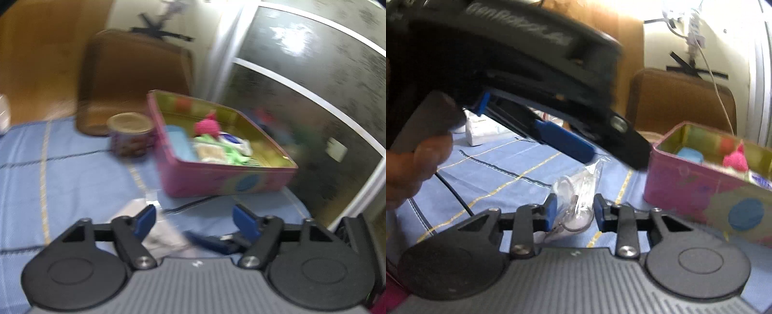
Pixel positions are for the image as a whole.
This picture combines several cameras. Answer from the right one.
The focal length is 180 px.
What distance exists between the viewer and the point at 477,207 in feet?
0.62

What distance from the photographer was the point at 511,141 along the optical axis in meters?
0.45

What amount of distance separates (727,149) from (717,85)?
0.703ft

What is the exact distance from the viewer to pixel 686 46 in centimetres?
39.0

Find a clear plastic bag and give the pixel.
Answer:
(579, 193)

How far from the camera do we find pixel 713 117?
0.40 metres

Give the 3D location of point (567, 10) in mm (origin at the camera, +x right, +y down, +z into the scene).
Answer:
(-23, -531, 502)

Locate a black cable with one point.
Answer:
[456,193]

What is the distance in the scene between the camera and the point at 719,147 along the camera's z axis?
0.35 m

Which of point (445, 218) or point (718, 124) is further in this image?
point (718, 124)

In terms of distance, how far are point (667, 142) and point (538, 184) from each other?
20.6 cm

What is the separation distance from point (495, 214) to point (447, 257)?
0.04 m

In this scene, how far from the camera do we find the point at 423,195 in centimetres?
19.0

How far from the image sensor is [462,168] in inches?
11.32

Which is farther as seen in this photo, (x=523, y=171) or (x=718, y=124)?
(x=718, y=124)

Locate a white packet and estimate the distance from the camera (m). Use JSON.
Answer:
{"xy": [483, 130], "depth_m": 0.405}

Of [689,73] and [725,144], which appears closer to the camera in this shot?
[725,144]

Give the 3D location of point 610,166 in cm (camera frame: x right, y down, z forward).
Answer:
(6.3, 2.1, 31.6)

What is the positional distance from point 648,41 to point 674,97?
199 mm

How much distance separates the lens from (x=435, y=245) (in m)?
0.05
